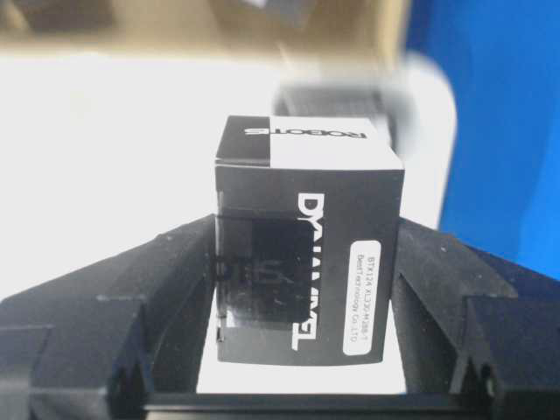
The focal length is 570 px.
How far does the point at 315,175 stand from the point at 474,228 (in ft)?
0.74

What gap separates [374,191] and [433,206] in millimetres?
179

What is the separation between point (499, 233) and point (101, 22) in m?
0.25

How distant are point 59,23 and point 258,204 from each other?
0.19m

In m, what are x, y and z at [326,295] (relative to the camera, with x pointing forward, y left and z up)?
(0.146, -0.013, -0.020)

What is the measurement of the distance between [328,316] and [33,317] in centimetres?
8.2

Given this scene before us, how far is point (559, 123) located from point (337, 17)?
135mm

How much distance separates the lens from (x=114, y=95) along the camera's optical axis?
0.30 m

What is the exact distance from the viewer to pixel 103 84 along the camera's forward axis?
0.972ft

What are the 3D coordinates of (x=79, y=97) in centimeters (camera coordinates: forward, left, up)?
(30.6, 10.6, 6.5)

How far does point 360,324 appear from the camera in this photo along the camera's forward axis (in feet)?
0.49

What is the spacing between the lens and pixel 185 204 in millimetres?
325

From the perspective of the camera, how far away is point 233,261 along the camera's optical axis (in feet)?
0.47

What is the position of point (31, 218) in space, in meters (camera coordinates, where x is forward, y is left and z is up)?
(0.330, 0.143, 0.000)

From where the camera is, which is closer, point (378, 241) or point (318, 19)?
point (378, 241)

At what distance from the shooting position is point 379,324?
0.15 m

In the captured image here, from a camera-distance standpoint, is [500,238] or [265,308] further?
[500,238]

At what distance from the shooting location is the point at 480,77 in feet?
0.97

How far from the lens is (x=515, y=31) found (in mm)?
289

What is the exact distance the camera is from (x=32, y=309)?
0.281ft

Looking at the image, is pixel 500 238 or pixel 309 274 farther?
pixel 500 238
